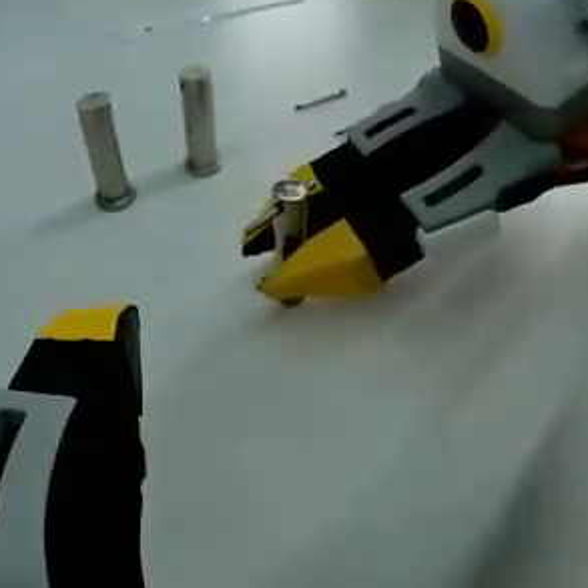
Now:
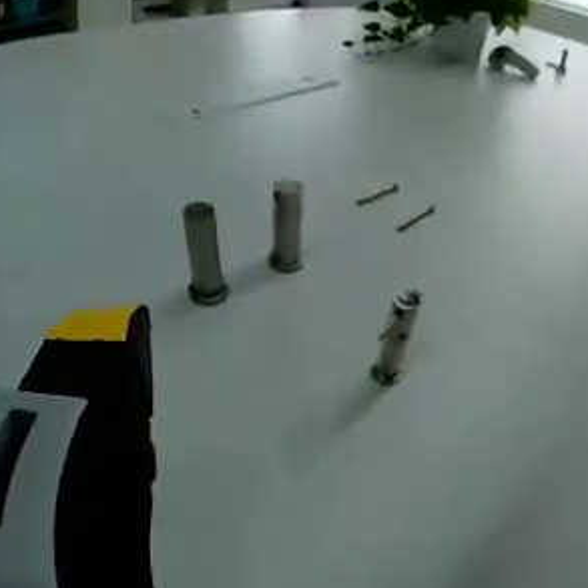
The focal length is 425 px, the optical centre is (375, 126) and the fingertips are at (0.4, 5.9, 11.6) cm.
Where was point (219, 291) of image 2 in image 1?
[124, 196]
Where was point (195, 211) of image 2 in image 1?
[90, 110]
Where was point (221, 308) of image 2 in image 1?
[125, 212]
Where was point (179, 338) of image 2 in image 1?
[75, 244]
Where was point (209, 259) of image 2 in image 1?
[111, 162]
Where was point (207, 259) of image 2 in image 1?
[109, 162]
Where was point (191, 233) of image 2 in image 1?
[89, 134]
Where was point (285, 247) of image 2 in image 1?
[199, 151]
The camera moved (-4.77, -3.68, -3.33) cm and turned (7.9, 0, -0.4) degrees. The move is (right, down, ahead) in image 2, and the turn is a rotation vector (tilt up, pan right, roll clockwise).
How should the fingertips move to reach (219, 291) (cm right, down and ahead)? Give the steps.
In image 1: (124, 196)
Lens distortion: too large to triangulate
Estimated depth: about 23.7 cm
Right of the camera: about -9.7 cm
Down from the camera: about 10.3 cm
From the fingertips = (right, down, depth) - fingertips = (-9.7, 10.3, 23.7) - (0.4, 5.9, 11.6) = (-10.1, 4.4, 12.1) cm
Between the fingers? no
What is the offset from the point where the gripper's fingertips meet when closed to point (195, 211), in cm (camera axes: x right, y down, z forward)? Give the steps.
In image 1: (90, 110)
Lens distortion: too large to triangulate
Estimated depth: about 21.7 cm
Right of the camera: about -10.0 cm
Down from the camera: about 4.7 cm
From the fingertips = (right, down, depth) - fingertips = (-10.0, 4.7, 21.7) - (0.4, 5.9, 11.6) = (-10.4, -1.2, 10.1) cm
Between the fingers? no
